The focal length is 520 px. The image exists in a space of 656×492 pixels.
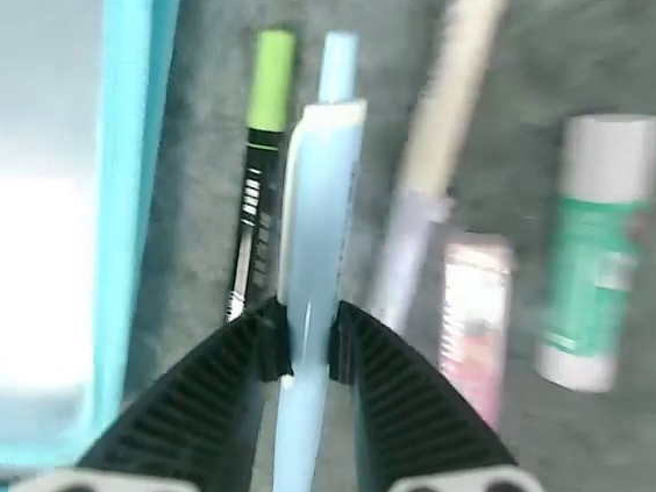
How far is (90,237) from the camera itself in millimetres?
168

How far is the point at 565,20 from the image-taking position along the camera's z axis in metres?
0.14

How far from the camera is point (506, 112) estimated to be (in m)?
0.15

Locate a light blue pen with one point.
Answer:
(323, 187)

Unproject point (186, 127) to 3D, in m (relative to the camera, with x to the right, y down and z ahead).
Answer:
(-0.041, -0.035, 0.154)

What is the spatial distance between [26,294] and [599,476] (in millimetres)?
211

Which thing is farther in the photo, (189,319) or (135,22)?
(189,319)

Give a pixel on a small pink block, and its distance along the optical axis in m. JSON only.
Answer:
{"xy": [476, 305], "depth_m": 0.153}

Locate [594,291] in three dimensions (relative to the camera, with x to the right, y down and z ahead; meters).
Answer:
(0.075, 0.013, 0.147)

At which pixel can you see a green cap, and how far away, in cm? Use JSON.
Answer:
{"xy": [266, 107], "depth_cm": 14.4}

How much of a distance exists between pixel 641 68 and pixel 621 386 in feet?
0.35

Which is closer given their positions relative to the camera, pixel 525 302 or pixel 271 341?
pixel 271 341

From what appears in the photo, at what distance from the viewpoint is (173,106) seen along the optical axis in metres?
0.15

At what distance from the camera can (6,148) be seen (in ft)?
0.52

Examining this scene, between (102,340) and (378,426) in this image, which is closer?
(378,426)

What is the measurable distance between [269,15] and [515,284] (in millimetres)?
110

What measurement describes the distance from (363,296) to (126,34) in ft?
0.33

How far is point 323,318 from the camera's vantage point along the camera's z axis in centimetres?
12.7

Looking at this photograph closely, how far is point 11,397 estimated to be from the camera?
0.19m

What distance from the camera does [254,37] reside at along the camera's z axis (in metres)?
0.14
